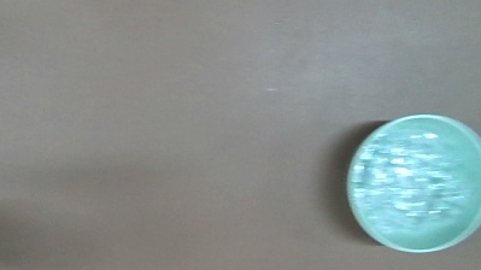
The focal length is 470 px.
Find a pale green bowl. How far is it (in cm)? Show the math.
Location: (421, 174)
Edges: (421, 115), (421, 251)
Span in pixels = 251 − 115 = 136 px
Actual span ≈ 13.5 cm
Depth = focal length × actual span / span in pixels = 470 × 13.5 / 136 = 46.7 cm
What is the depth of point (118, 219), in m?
0.521
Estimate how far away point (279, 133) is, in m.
0.503
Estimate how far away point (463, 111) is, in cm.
49.1
